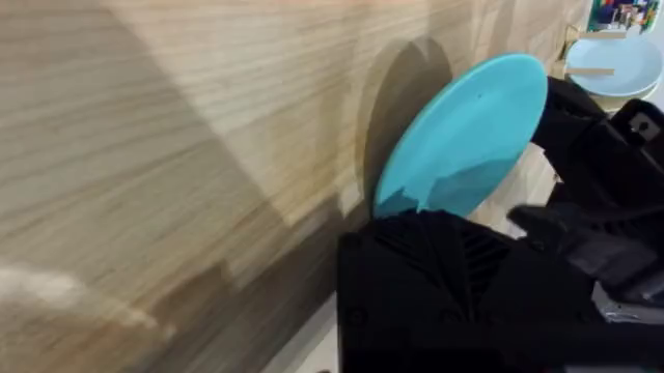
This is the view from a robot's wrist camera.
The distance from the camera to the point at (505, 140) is 20.2 cm.
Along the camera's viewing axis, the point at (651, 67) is 50.3 cm out.
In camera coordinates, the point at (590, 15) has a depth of 74.9 cm.
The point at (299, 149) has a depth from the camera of 13.2 cm.
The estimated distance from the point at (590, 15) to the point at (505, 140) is 76.4 cm.
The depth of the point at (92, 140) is 7.8 cm.
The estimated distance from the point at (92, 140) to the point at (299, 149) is 6.6 cm.
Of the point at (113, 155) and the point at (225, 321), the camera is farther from the point at (225, 321).
